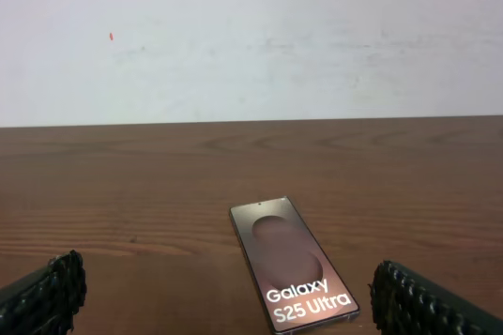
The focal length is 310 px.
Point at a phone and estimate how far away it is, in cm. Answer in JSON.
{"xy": [296, 276], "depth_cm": 27.3}
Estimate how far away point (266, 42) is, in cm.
50.9
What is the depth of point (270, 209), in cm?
35.1
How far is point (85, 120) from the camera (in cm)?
57.2
